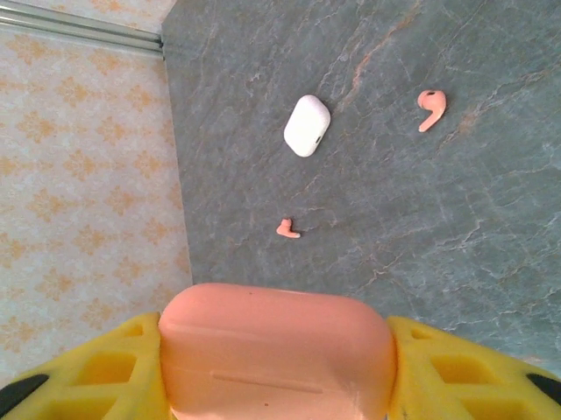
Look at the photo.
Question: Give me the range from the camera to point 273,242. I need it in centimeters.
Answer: 44.5 cm.

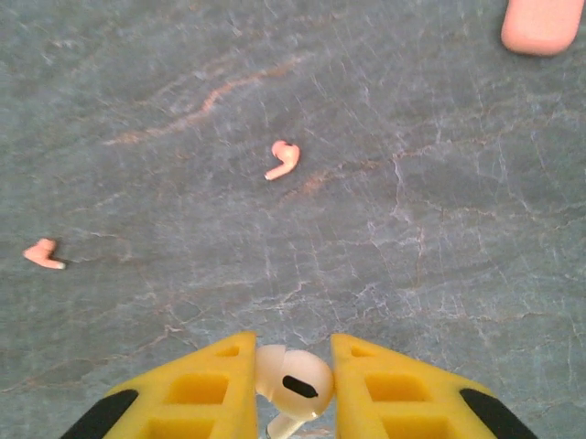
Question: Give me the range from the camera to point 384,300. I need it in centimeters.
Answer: 24.0 cm.

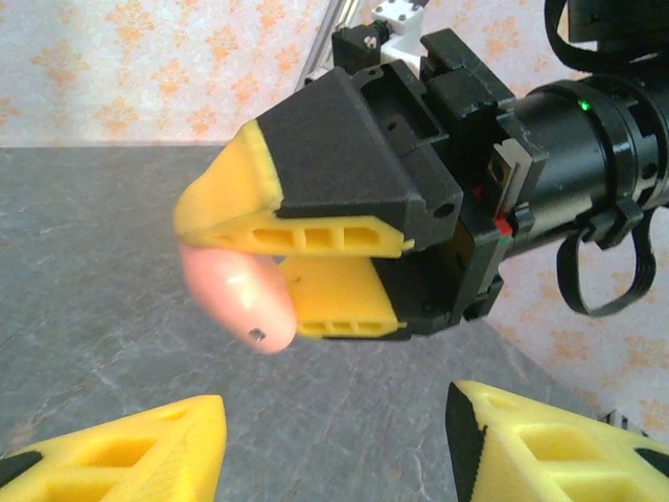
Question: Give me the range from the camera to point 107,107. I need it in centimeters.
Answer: 53.9 cm.

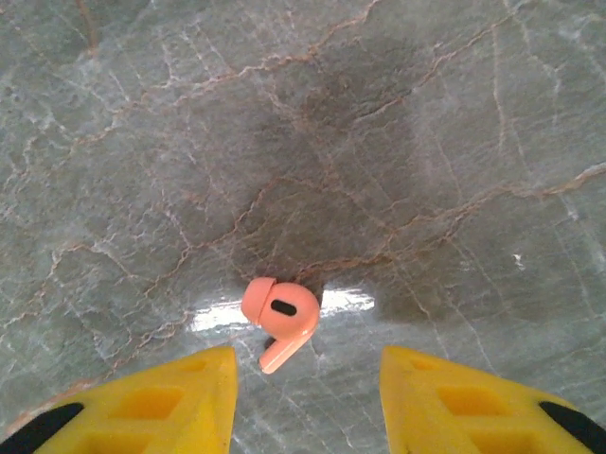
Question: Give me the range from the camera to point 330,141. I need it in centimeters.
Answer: 9.1 cm.

